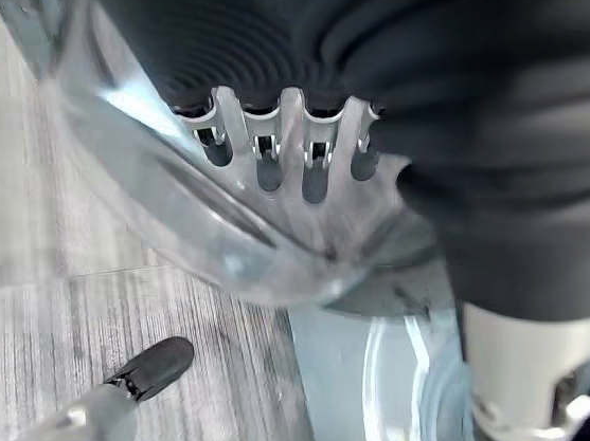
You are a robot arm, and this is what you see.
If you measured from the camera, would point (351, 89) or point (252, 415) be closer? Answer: Point (351, 89).
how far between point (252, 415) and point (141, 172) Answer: 18.9 inches.
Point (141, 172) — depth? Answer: 10.1 inches.
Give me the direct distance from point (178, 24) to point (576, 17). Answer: 2.8 inches.
